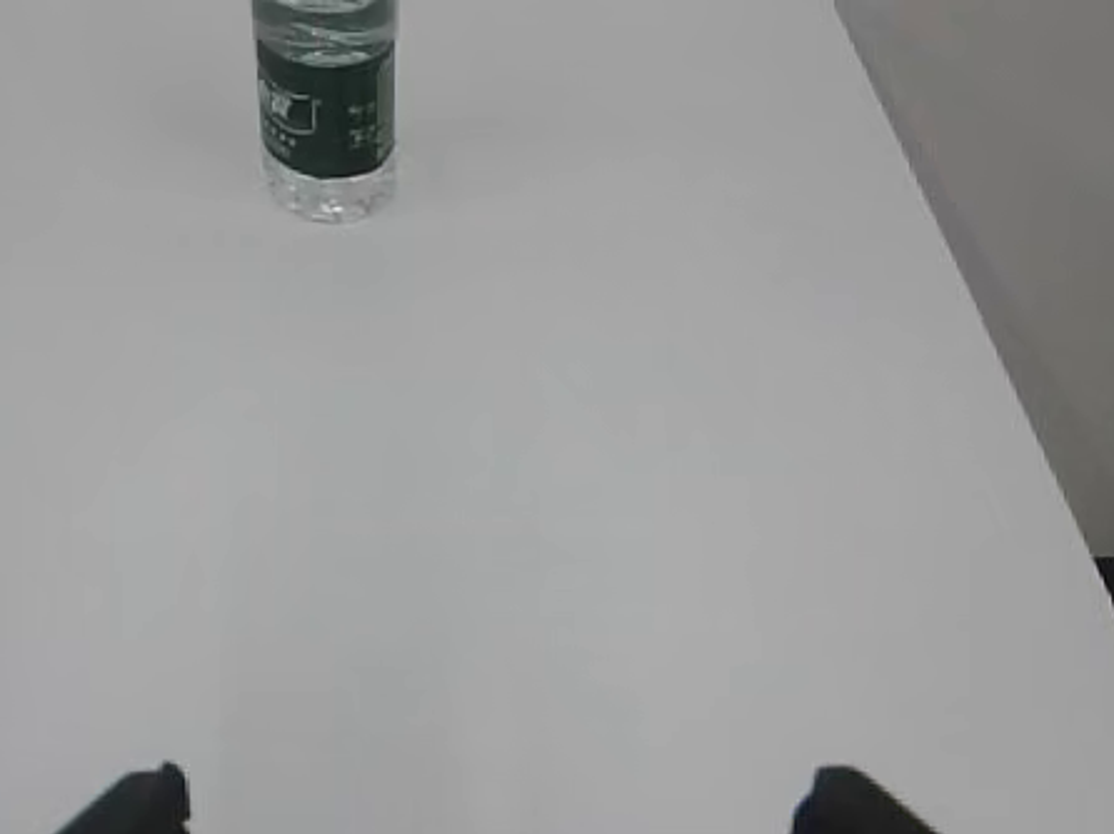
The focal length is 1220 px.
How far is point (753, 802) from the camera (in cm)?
40.6
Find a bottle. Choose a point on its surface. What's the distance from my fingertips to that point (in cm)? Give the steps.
Where the fingertips would meet: pixel (483, 812), depth ≈ 12.1 cm
Bottle: pixel (325, 51), depth ≈ 49.2 cm
Forward = object depth − fingertip depth = 49.2 − 12.1 = 37.1 cm
Right of the fingertips ≈ -6.6 cm
Down from the fingertips ≈ -22.7 cm
Straight-line distance = √(forward² + right² + down²) = √(37.1² + (-6.6)² + (-22.7)²) = 44.0 cm
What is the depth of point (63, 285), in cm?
51.8
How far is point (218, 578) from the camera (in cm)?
43.8
